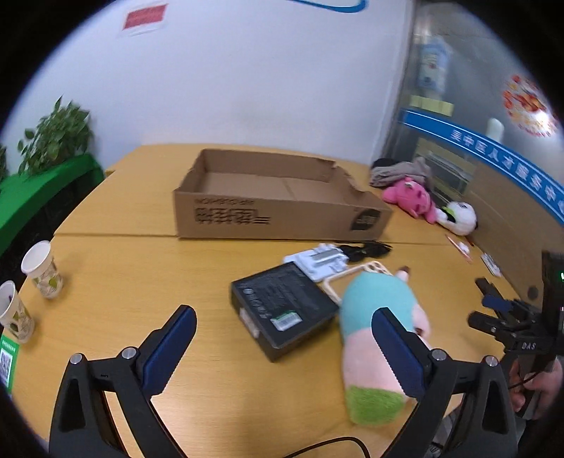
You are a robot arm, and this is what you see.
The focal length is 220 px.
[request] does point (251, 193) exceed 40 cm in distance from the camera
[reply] Yep
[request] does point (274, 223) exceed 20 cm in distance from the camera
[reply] Yep
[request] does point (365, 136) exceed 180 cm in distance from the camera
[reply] Nope
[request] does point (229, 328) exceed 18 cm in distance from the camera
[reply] Yep
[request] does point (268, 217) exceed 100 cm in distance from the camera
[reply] Nope
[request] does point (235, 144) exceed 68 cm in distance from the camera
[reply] Yep
